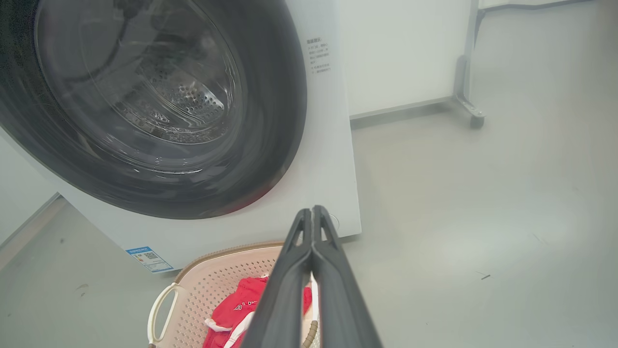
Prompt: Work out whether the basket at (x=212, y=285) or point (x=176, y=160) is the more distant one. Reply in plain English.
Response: The basket at (x=212, y=285) is more distant.

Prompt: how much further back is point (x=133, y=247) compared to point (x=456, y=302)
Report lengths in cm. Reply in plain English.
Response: About 10.3 cm.

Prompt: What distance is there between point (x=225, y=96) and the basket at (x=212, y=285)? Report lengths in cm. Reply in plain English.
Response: Roughly 40.0 cm.

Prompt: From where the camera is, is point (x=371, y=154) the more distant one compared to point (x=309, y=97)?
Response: Yes

